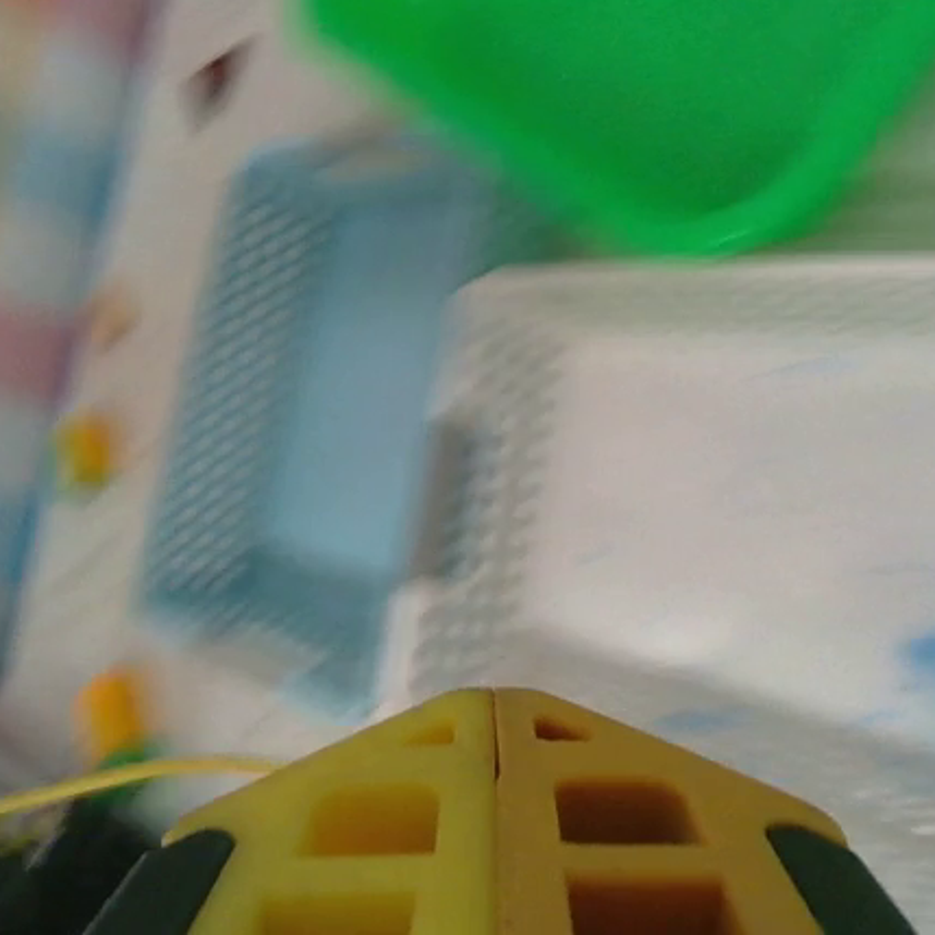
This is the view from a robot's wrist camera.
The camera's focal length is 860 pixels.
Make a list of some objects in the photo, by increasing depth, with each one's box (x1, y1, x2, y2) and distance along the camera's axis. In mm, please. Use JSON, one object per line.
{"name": "blue plastic basket", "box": [142, 139, 554, 719], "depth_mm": 561}
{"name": "orange and green object", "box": [76, 665, 159, 802], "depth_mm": 601}
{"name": "orange and green object", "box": [54, 412, 122, 493], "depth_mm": 699}
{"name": "small brown object", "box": [183, 39, 251, 126], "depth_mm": 731}
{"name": "small brown object", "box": [85, 283, 137, 353], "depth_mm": 751}

